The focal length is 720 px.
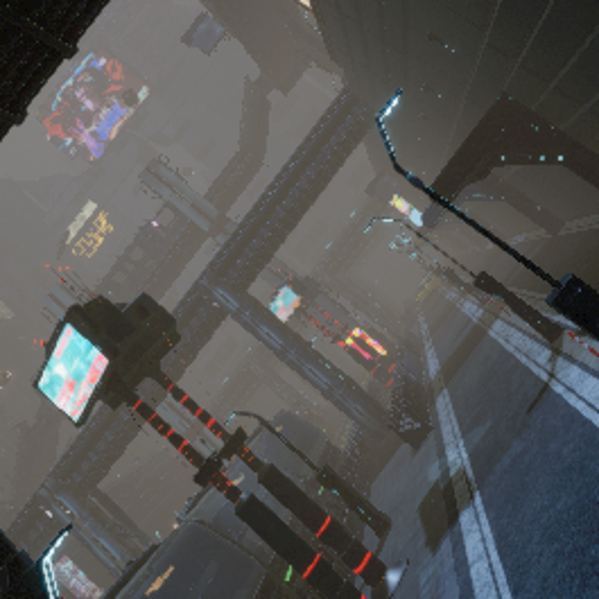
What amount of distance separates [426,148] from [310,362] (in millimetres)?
13046

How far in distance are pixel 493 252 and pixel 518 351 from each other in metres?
29.8

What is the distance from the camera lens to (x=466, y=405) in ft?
82.1

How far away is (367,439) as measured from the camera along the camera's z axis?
38.3 m

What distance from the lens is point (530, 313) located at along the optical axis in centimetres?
1982

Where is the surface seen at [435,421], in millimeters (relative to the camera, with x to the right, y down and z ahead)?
(4892, 4138, 28436)

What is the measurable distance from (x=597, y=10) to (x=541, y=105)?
6828 mm

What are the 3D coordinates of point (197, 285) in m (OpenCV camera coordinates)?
(-5.40, -0.95, 38.50)

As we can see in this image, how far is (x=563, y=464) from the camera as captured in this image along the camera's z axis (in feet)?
45.4

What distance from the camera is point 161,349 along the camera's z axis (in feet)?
66.9

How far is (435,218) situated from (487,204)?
1098cm

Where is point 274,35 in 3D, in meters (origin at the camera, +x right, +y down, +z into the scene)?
(-2.00, -21.18, 54.85)

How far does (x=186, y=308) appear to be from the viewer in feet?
126

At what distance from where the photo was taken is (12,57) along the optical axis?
956 cm

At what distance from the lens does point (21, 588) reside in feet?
35.5

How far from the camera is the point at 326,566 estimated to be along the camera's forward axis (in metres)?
16.8

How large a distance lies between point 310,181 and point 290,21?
21106 millimetres
